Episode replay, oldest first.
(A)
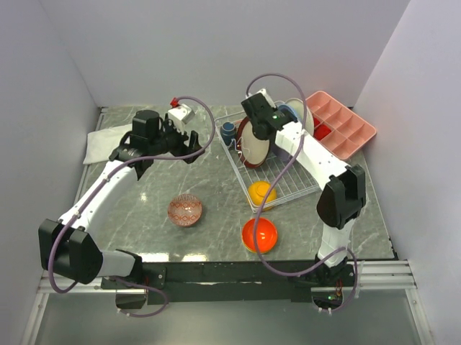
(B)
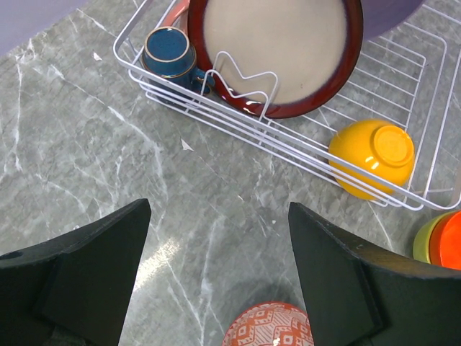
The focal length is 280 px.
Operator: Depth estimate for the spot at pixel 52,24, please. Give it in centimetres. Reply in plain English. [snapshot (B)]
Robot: I'd estimate 43.0 centimeters.
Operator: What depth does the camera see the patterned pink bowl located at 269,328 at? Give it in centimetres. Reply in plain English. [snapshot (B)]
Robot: 29.4 centimeters or so.
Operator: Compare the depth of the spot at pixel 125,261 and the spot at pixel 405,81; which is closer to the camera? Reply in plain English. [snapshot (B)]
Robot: The spot at pixel 125,261, it seems.
